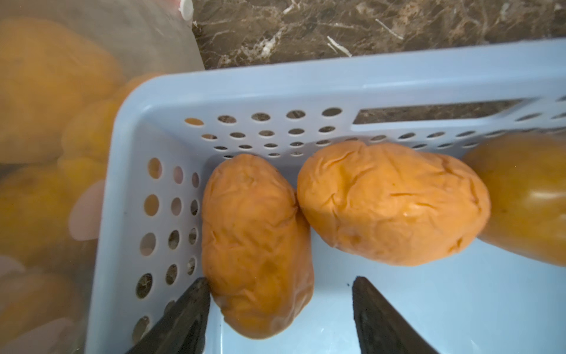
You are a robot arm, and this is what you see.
Q: Sideways and up-down adjustment to point the claw at the wrinkled orange potato at 258,270?
A: Left by 10 millimeters, up by 15 millimeters.
